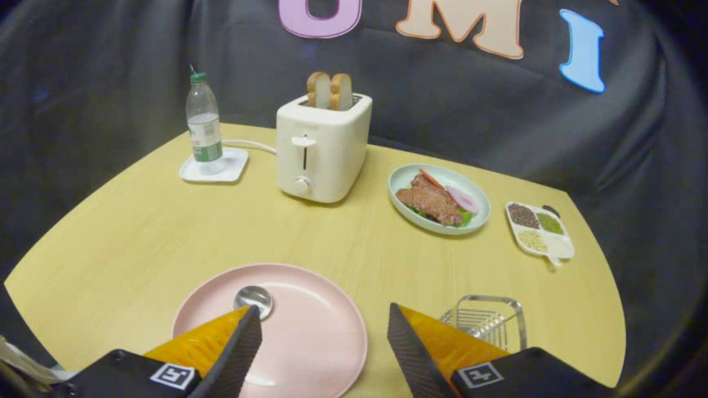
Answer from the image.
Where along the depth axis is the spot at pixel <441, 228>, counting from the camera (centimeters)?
42.4 cm

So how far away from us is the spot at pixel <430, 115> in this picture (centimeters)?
72.0 cm

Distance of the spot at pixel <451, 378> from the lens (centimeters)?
6.9 cm

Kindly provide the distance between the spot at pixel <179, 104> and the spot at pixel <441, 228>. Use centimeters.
97.1 cm

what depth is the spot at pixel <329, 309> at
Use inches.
11.5 in

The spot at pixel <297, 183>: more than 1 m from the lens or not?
nope

